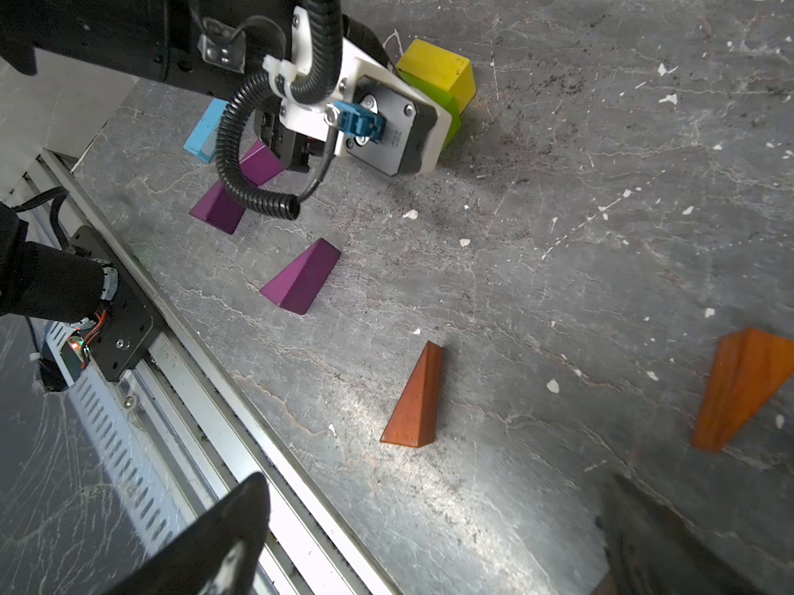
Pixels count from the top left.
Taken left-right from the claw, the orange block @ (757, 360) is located 14.8 centimetres to the right.
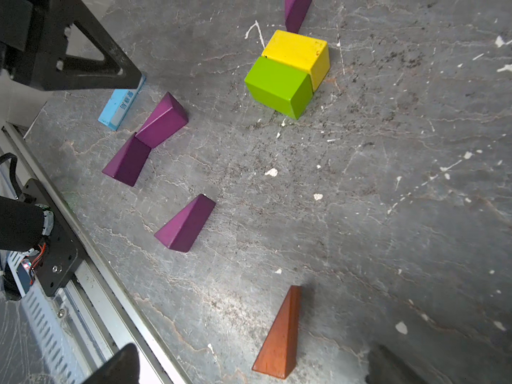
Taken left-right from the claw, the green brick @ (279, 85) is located 1.7 centimetres to the right.
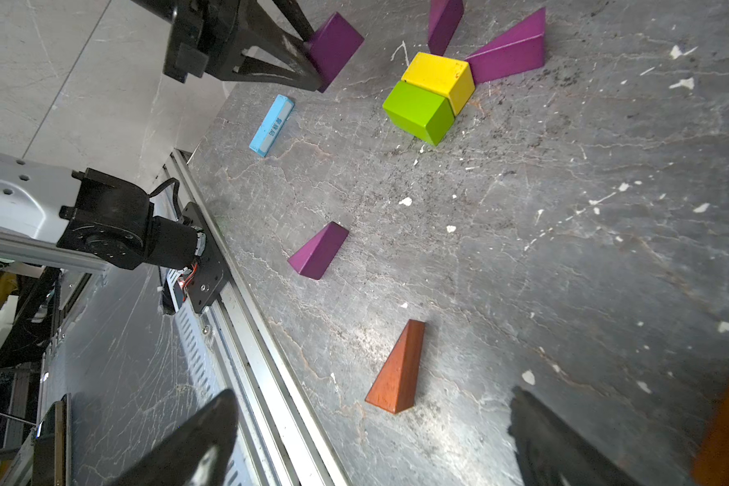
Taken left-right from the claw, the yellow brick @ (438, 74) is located 5.0 centimetres to the right.
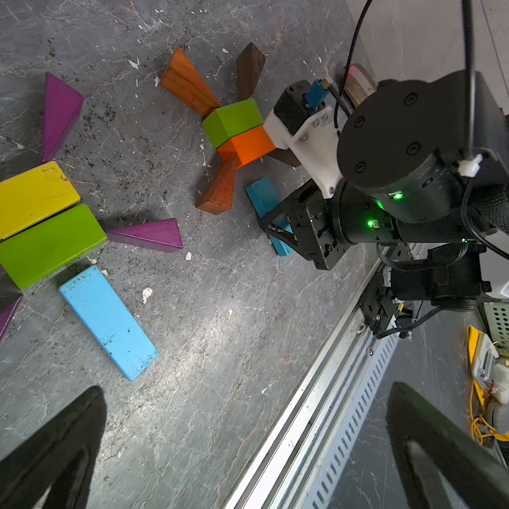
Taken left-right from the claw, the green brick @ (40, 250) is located 13.3 centimetres to the left.
